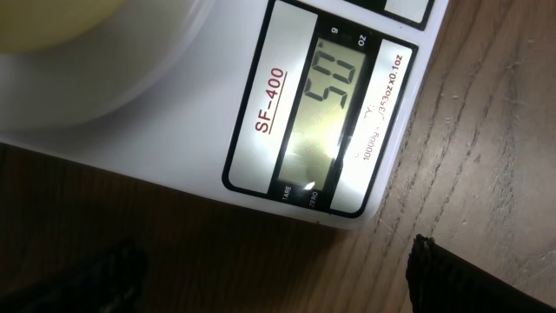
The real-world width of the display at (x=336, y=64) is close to 0.02 meters.
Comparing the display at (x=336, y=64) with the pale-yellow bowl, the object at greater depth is the display.
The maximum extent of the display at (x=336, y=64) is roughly 0.05 meters.
